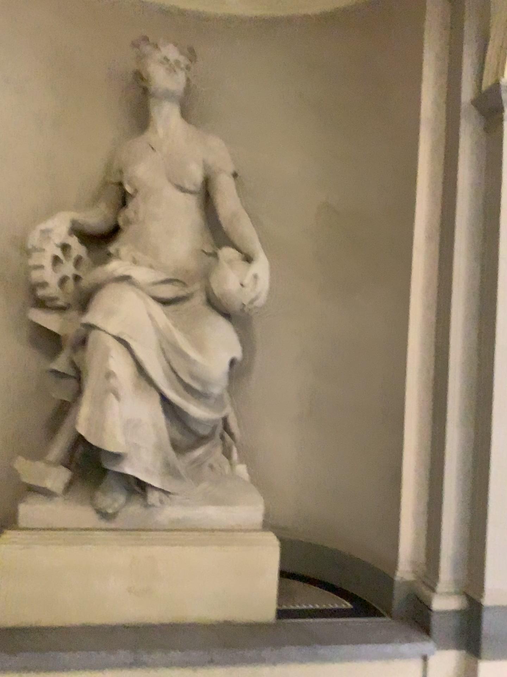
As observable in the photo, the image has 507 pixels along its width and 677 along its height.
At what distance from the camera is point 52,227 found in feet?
11.5

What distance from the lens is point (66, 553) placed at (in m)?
3.08

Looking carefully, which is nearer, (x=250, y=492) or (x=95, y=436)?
(x=95, y=436)

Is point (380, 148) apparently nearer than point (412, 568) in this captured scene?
No

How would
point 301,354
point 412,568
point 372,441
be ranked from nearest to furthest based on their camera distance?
point 412,568 → point 372,441 → point 301,354

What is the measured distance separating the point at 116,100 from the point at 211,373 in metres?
2.42

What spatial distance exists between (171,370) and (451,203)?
1993 millimetres

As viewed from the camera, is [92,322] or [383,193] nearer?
[92,322]

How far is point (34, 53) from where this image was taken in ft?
13.1

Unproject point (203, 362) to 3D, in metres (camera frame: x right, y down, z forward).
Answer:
(-0.29, 0.14, 3.16)

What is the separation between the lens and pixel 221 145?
155 inches

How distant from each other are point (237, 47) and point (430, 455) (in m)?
3.43

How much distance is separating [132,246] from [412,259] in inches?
71.1

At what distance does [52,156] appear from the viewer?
4051 mm

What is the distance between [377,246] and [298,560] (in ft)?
7.62

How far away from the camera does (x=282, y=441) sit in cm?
425

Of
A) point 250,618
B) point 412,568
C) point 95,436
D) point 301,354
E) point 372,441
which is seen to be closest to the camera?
point 95,436

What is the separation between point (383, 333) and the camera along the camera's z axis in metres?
3.86

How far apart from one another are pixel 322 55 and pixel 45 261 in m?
2.64

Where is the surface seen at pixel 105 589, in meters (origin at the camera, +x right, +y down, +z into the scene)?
(-0.82, 1.40, 3.11)

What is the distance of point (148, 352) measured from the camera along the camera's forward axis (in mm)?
3021

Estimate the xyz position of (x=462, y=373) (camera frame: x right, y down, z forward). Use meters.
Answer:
(1.25, 0.22, 3.38)

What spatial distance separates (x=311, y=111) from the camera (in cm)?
433
